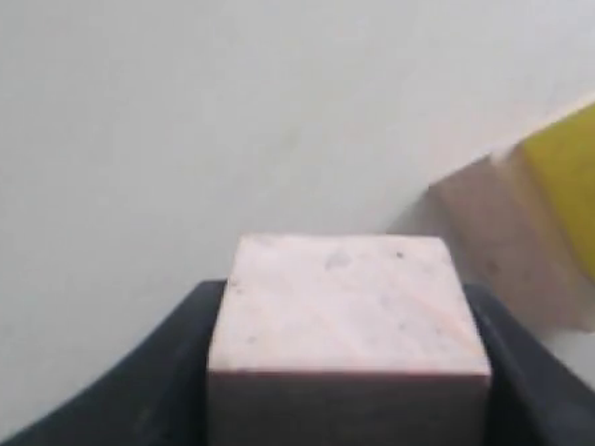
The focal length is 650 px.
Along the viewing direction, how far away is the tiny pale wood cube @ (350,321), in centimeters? about 10.0 cm
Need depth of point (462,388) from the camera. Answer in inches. about 3.4 in
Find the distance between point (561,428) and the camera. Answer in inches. about 2.9 in
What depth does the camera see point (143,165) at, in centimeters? about 31.6 cm
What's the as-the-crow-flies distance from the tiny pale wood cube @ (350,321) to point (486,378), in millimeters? about 22 mm
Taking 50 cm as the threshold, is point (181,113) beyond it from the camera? no
